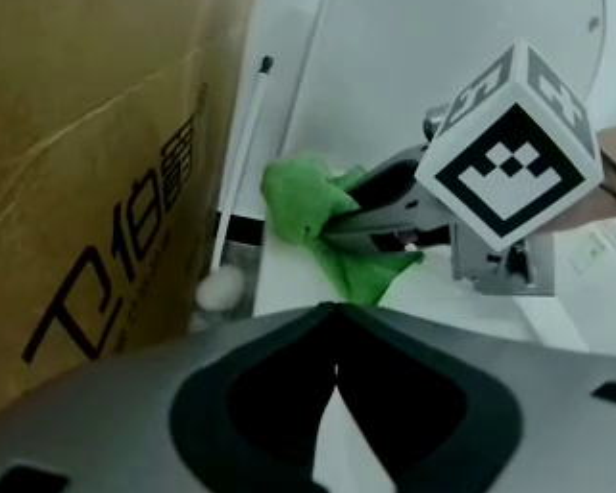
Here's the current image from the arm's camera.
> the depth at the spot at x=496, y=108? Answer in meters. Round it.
0.09 m
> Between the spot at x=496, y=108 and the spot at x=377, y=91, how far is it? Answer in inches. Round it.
7 in
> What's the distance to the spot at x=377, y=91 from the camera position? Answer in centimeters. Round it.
25 cm
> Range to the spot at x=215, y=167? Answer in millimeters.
464 mm
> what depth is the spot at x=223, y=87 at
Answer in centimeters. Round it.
34 cm
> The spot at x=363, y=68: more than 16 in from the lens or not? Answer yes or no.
no
